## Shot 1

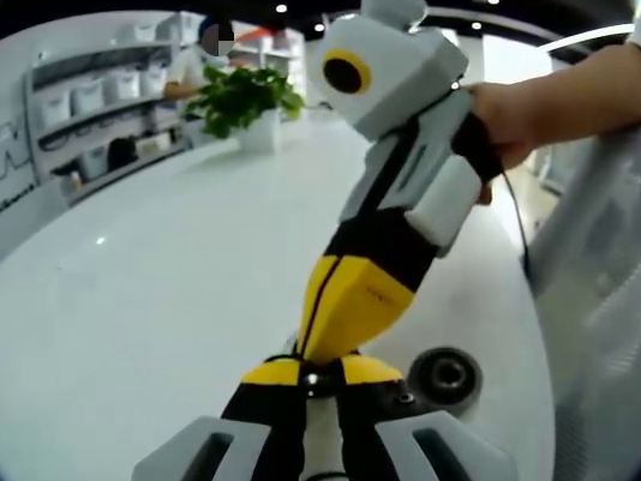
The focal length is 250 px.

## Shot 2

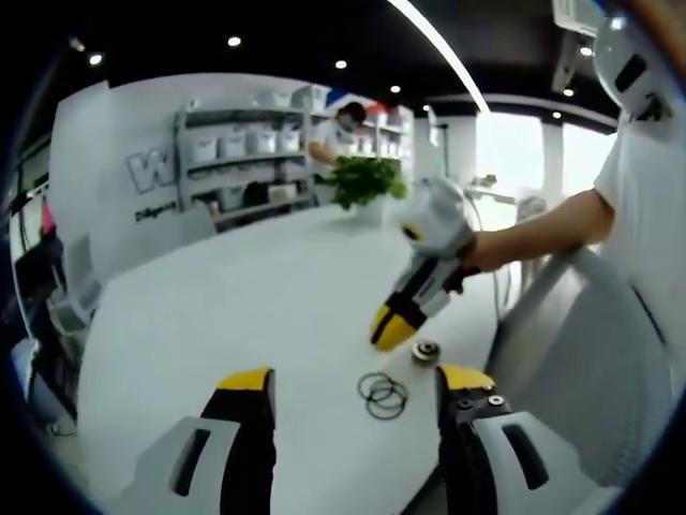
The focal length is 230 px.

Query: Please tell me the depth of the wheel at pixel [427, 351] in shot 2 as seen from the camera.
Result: 274 millimeters.
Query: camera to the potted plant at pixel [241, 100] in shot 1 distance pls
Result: 612 millimeters.
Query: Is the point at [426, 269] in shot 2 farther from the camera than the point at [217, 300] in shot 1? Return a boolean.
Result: True
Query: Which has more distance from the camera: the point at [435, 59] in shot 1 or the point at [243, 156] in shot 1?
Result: The point at [243, 156] in shot 1.
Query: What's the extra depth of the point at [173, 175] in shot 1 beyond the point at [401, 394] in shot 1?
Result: 573 millimeters.
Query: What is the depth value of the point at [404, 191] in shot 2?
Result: 943 millimeters.
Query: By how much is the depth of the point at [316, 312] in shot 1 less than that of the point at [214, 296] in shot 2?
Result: 360 millimeters.
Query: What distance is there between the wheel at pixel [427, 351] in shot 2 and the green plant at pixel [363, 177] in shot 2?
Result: 753 millimeters.
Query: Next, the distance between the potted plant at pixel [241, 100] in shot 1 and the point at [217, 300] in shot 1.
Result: 623 millimeters.
